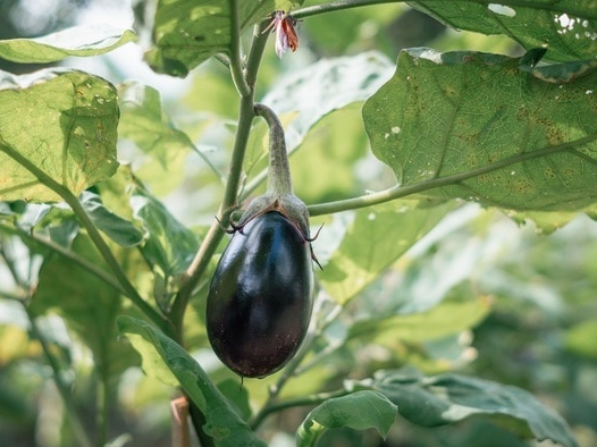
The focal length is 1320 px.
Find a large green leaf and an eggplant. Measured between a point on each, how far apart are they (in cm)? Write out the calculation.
Large green leaf: at (488, 131), depth ≈ 107.9 cm
Eggplant: at (263, 275), depth ≈ 101.3 cm
Offset across the image ≈ 21.8 cm
Depth offset = 107.9 - 101.3 = 6.6 cm
Straight-line distance = √(offset across the image² + depth offset²) = √(21.8² + 6.6²) = 22.8 cm
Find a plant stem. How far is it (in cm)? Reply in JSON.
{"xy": [69, 408], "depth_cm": 141.7}
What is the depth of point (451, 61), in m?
1.047
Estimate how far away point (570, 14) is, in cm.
103.8
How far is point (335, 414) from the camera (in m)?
1.042
